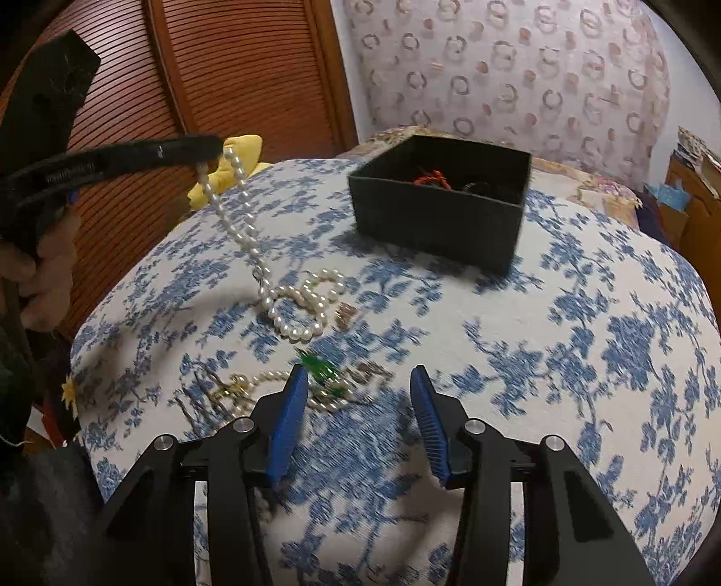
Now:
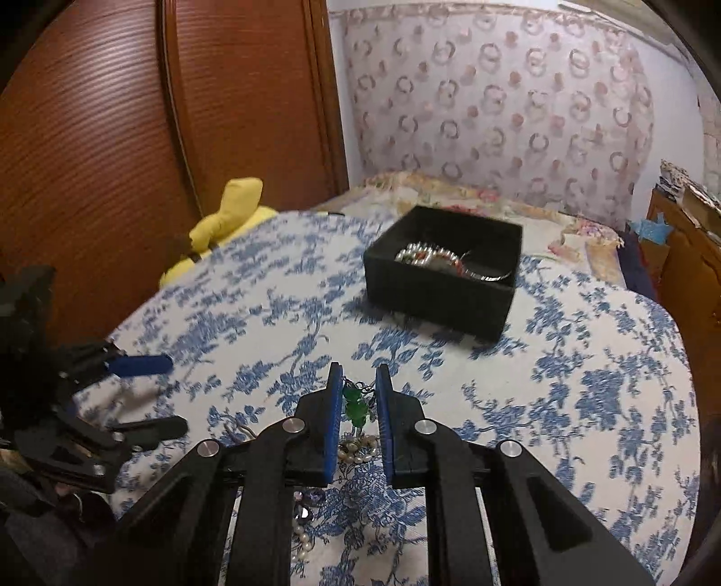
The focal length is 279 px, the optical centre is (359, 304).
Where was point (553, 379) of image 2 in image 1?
[574, 322]
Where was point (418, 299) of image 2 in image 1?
[411, 225]
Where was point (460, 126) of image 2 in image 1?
[470, 82]
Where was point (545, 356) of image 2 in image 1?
[564, 295]
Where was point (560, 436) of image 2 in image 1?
[585, 393]
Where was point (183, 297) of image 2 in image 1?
[173, 251]
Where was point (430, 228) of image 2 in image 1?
[428, 157]
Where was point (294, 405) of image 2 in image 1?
[268, 347]
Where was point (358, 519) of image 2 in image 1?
[328, 486]
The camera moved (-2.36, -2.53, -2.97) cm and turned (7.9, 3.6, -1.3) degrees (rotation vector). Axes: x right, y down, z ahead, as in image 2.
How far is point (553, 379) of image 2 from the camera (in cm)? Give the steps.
In image 1: (574, 322)
Lens distortion: too large to triangulate
Estimated depth: about 17.7 cm
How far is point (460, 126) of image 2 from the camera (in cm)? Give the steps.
In image 1: (470, 82)
Lens distortion: too large to triangulate
Estimated depth: about 158.6 cm
